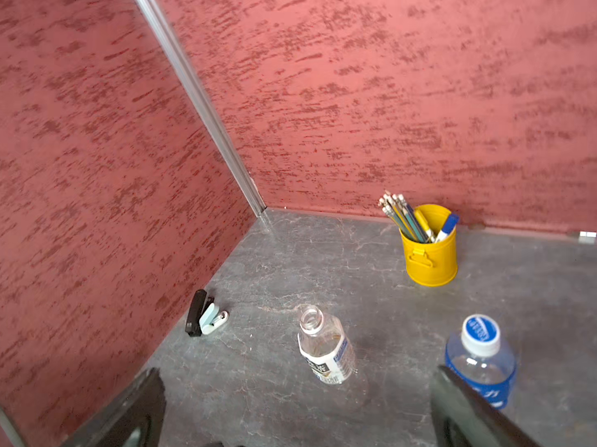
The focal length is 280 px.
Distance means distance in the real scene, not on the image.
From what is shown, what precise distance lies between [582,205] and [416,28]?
404 millimetres

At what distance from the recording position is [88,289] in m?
0.597

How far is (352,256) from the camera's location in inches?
25.97

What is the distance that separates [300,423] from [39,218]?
59.6cm

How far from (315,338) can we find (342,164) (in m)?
0.450

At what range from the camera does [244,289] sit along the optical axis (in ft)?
2.329

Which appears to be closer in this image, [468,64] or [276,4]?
[468,64]

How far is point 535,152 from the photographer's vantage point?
472 millimetres

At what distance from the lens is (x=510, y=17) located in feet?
1.244

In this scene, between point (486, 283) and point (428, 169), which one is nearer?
point (486, 283)

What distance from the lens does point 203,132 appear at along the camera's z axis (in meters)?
0.792

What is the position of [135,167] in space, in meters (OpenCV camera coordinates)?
(-0.388, -0.124, 0.652)

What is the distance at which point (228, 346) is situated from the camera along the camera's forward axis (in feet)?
1.986

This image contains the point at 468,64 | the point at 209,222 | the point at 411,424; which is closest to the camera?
the point at 411,424

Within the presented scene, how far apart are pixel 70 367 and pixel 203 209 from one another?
45.5 centimetres

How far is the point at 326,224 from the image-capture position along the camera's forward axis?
30.60 inches

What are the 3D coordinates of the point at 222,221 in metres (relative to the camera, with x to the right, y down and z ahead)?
(-0.242, -0.007, 0.878)

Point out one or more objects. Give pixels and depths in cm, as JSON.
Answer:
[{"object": "blue-and-white cap", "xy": [480, 332], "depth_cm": 26.4}, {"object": "blue-labelled bottle", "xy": [479, 370], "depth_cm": 27.7}]
